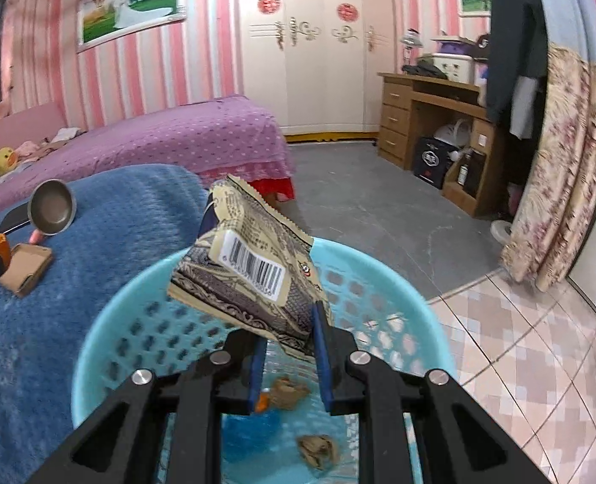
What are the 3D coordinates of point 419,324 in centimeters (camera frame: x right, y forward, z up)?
(8.4, 15.9, -5.6)

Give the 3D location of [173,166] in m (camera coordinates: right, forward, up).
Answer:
(-0.250, 0.468, 0.152)

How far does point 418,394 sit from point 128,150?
3.696 ft

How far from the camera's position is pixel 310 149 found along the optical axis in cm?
222.8

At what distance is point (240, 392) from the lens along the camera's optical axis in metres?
0.064

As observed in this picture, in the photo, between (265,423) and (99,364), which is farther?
(265,423)

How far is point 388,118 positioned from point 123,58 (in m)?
2.808

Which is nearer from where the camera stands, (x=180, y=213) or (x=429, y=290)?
(x=180, y=213)

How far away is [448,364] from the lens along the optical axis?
12.3 cm

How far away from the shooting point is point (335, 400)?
0.063 metres

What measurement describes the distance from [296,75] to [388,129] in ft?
3.184

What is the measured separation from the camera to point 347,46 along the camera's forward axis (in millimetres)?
1956

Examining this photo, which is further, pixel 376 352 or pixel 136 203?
pixel 136 203

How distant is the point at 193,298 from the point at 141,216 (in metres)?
0.291

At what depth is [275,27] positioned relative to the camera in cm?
171.8

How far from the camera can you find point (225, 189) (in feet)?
0.320

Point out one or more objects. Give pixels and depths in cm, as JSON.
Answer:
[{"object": "empty snack wrapper", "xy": [246, 268], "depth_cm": 8.0}, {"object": "blue basket", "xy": [127, 301], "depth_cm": 17.4}]

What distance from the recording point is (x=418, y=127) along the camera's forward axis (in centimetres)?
163.7
